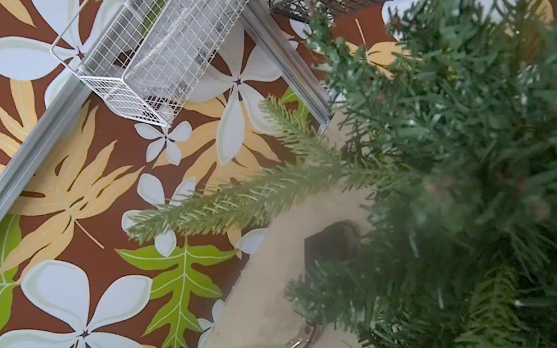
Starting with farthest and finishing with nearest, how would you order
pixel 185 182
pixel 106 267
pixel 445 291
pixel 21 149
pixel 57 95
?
1. pixel 185 182
2. pixel 106 267
3. pixel 57 95
4. pixel 21 149
5. pixel 445 291

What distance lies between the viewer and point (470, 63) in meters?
0.137

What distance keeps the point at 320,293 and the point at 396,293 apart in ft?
0.134

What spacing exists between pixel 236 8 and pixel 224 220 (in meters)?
0.426

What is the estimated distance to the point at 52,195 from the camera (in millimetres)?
549

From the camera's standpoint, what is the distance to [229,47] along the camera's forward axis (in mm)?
723

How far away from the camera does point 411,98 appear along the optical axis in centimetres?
16.4

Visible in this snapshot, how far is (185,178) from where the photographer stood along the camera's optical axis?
68.5 centimetres

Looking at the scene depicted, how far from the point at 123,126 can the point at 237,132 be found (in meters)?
0.220

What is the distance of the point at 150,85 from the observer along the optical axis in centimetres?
45.5

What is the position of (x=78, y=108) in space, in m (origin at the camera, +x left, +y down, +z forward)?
(0.304, -0.090, 0.568)

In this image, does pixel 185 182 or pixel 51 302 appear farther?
pixel 185 182

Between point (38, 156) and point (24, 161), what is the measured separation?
0.060 feet

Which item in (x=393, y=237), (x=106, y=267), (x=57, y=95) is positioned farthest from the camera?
(x=106, y=267)

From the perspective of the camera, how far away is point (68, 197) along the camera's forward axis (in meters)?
0.565

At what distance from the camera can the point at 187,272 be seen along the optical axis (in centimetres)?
70.5

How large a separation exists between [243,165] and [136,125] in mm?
224

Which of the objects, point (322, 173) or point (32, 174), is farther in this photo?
point (32, 174)

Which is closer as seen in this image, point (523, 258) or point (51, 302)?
point (523, 258)

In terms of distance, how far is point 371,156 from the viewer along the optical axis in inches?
7.41

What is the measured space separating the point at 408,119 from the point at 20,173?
528mm

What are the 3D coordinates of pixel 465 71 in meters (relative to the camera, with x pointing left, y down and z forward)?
(-0.064, -0.032, 0.139)

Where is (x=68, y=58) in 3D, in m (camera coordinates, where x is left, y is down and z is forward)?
(0.307, -0.154, 0.553)
